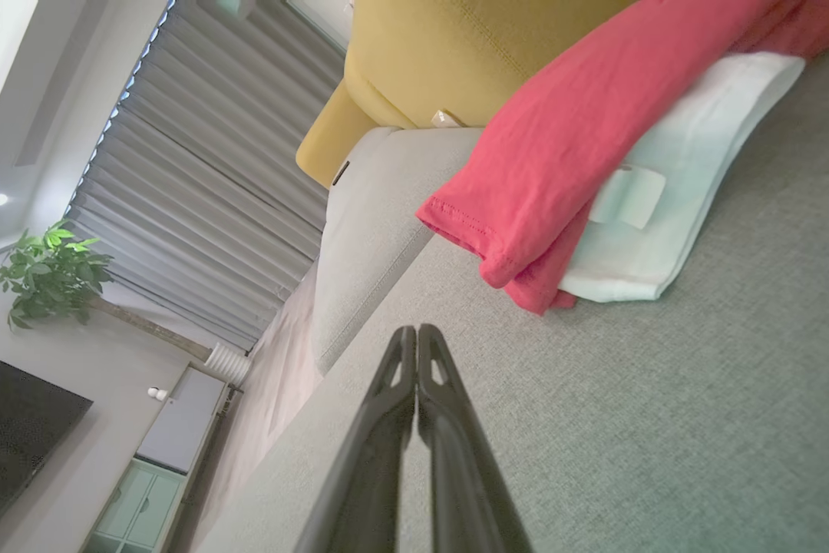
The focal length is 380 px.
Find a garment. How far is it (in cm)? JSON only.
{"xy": [652, 204], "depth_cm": 16.8}
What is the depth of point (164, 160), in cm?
334.8
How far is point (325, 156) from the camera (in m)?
2.779
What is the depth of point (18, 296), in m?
2.689
